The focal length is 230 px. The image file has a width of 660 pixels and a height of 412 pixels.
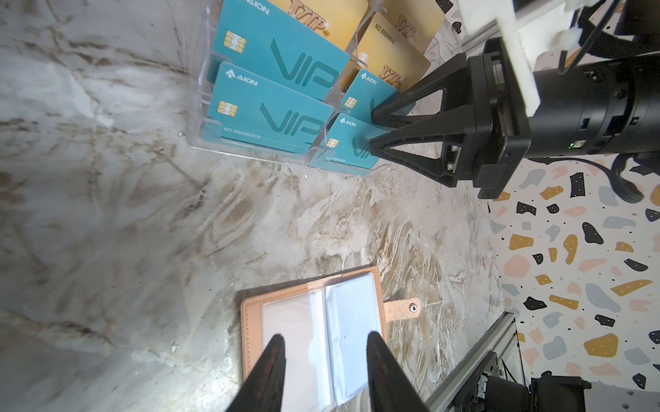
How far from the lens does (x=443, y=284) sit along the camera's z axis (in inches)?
14.92

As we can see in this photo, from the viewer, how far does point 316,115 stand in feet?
0.60

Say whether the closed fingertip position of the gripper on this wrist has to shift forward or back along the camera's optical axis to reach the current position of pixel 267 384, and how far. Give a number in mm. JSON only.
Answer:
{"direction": "back", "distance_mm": 25}

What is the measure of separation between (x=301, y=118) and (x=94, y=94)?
122mm

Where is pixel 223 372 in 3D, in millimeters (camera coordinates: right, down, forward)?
(-67, 96, 154)

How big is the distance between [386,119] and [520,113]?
4.01 inches

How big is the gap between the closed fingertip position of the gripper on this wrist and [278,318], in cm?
9.0

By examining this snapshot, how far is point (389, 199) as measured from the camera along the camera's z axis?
0.31 meters

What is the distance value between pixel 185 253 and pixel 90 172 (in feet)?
0.20

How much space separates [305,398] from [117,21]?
0.27 metres

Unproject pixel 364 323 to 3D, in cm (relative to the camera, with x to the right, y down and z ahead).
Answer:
(3.9, 10.0, 23.3)

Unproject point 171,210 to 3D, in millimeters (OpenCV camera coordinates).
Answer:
(-97, -3, 146)

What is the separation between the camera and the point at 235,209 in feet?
0.57

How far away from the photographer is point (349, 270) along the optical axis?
0.794 feet

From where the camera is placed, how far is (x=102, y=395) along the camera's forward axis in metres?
0.12

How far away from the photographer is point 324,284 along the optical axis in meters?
0.22

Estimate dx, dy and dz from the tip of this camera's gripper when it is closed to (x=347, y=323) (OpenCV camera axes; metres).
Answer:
(0.021, 0.043, 0.123)

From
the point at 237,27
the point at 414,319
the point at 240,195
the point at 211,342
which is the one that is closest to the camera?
the point at 237,27

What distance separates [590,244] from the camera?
1.749 ft

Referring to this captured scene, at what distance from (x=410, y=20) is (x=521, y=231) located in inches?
25.31

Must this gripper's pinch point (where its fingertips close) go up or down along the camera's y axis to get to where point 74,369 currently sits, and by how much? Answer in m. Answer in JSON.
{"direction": "down", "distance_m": 0.018}

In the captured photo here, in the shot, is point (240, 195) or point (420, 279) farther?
point (420, 279)

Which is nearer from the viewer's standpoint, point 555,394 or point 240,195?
point 240,195

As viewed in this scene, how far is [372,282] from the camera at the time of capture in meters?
0.25

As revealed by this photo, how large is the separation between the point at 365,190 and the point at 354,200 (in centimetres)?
2.5

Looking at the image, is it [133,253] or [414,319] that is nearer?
[133,253]

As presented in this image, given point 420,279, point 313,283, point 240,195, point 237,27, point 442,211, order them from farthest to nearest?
point 442,211, point 420,279, point 313,283, point 240,195, point 237,27
